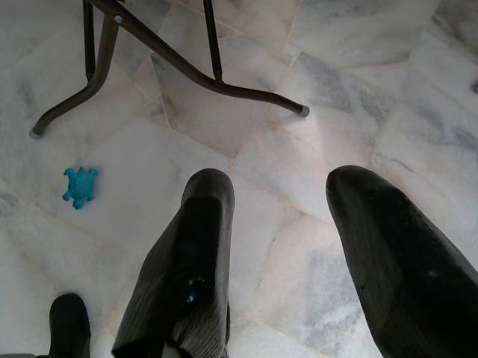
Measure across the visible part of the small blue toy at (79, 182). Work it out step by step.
Real size ≈ 8.9 cm
Opposite edges: (76, 208), (81, 167)
Size in the image = √((81 - 76)² + (208 - 167)²) = 41 px
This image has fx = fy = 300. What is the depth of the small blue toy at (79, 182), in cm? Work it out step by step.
Distance from the camera = focal length · real size / size in the image = 300 · 8.9 / 41 = 65.1 cm
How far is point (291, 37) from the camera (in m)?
0.80
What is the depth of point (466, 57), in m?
0.82
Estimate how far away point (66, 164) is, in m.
0.68
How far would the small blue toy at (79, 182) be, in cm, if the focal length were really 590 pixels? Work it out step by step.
Distance from the camera = focal length · real size / size in the image = 590 · 8.9 / 41 = 128.1 cm
